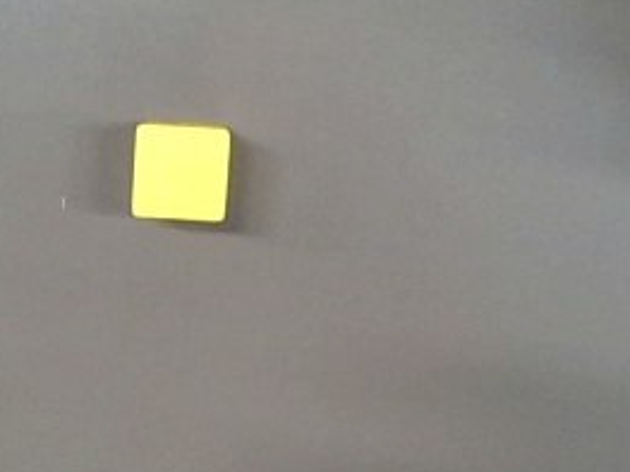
Could you tell me the width of the yellow block? Give it in cm.
4.9 centimetres

how far away is the yellow block from the camera in this shot
Give it in cm.
49.1 centimetres

